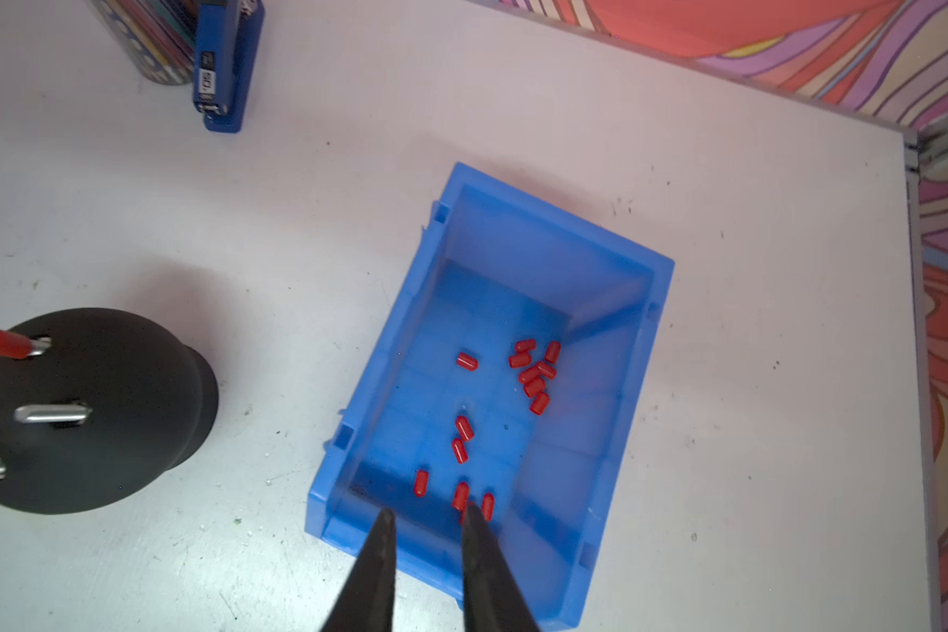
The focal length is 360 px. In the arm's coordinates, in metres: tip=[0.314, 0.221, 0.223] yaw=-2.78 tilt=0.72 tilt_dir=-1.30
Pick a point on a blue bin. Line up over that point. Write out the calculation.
Blue bin: at (603, 445)
Spot straight below the gripper: (414, 453)
Offset right in the picture ≈ 0.112 m
Offset up in the picture ≈ 0.012 m
Picture right, in the arm's axes = (cos(yaw), sin(yaw)) = (cos(-2.78), sin(-2.78)) = (-0.935, -0.354)
Picture up, in the arm's axes = (-sin(yaw), cos(yaw)) = (0.354, -0.935)
Move = offset right × picture right + offset up × picture up = 0.112 × (-0.935, -0.354) + 0.012 × (0.354, -0.935) = (-0.100, -0.051) m
Target = tip + move = (0.314, 0.221) + (-0.100, -0.051) = (0.214, 0.170) m
Distance to move = √((-0.100)² + (-0.051)²) = 0.112 m
Lined up to begin with (within 0.02 m)? 0.112 ≥ 0.02, so no
